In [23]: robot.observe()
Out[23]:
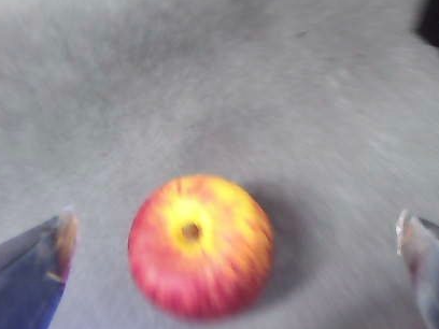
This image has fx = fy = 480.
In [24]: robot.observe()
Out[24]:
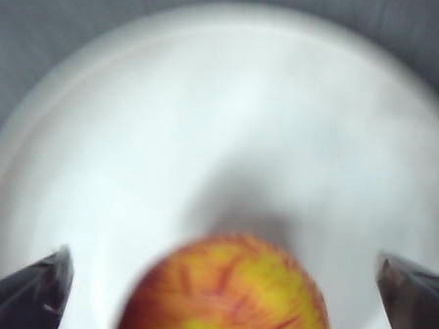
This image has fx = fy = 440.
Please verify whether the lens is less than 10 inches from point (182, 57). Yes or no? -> Yes
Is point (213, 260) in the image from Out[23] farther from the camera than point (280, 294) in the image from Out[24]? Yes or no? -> Yes
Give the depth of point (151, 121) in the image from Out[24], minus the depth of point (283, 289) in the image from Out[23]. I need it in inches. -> -3.4
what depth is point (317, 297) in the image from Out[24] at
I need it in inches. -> 5.1
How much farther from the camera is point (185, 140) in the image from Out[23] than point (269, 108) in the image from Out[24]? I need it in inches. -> 5.3
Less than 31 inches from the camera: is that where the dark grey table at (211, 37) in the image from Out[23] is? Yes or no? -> Yes
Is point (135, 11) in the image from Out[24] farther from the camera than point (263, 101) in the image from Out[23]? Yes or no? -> No
